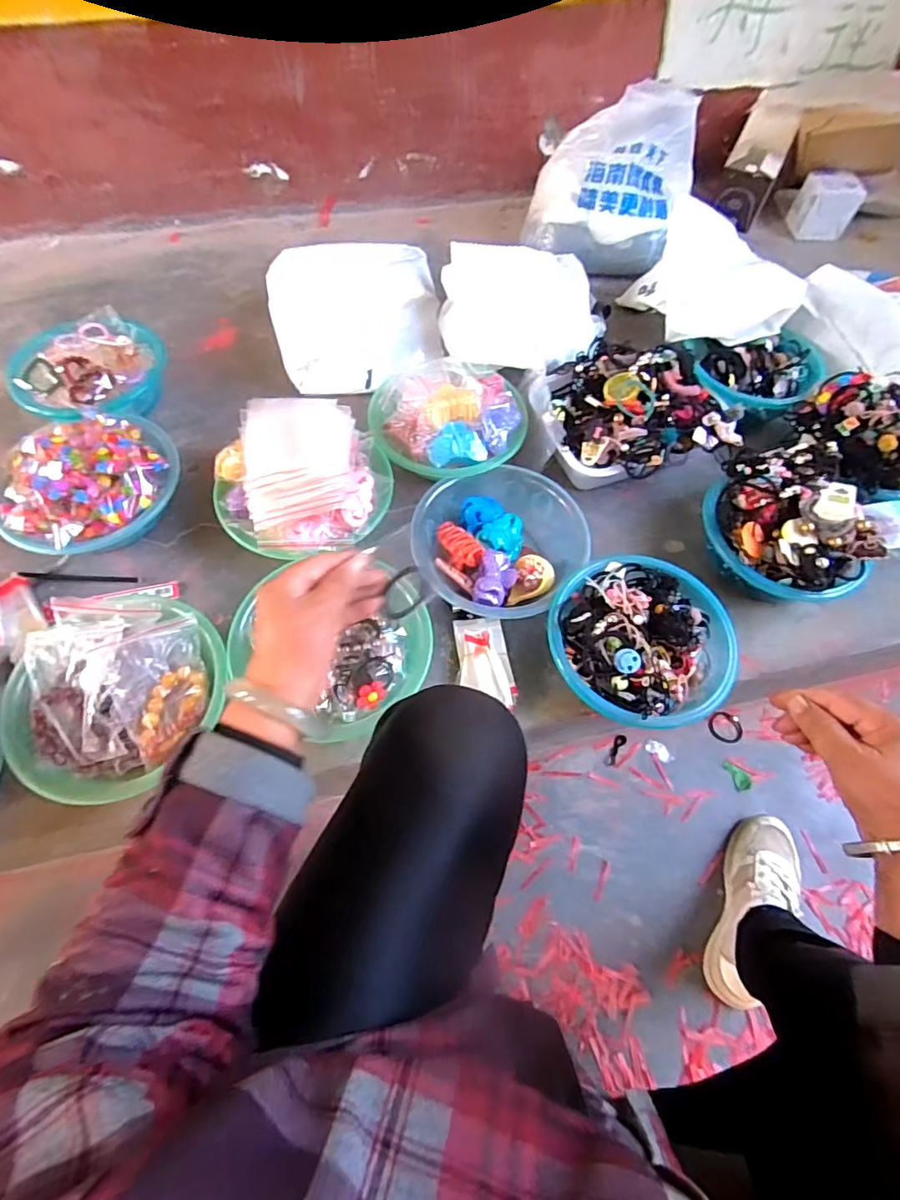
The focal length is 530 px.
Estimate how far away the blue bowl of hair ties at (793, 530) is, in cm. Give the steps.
Edges: (745, 449), (839, 598)
Physical span ≈ 24.7 cm
Span in pixels = √((839 - 745)² + (598 - 449)²) = 176 px
Distance from the camera = focal length × physical span / span in pixels = 530 × 24.7 / 176 = 74.4 cm
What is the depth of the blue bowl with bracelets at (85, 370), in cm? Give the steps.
Edges: (8, 363), (167, 363)
Physical span ≈ 25.8 cm
Span in pixels = 167 - 8 = 159 px
Distance from the camera = focal length × physical span / span in pixels = 530 × 25.8 / 159 = 86.0 cm
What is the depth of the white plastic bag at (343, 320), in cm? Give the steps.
Edges: (270, 317), (438, 317)
Physical span ≈ 29.9 cm
Span in pixels = 438 - 270 = 168 px
Distance from the camera = focal length × physical span / span in pixels = 530 × 29.9 / 168 = 94.3 cm
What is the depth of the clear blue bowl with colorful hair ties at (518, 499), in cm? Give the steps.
Edges: (409, 541), (592, 541)
Physical span ≈ 26.1 cm
Span in pixels = 592 - 409 = 183 px
Distance from the camera = focal length × physical span / span in pixels = 530 × 26.1 / 183 = 75.6 cm
